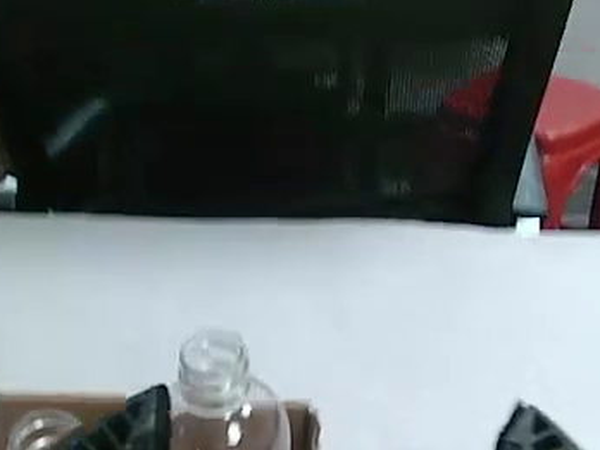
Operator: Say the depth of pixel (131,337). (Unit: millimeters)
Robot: About 405 mm.
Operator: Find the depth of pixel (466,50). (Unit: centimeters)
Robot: Maybe 63.2 cm.
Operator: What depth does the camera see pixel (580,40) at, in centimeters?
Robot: Depth: 206.7 cm.
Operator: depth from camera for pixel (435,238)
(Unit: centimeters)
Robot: Roughly 47.7 cm.
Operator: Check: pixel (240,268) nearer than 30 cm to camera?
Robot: No
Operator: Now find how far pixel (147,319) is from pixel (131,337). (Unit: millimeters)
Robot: Close to 15 mm.
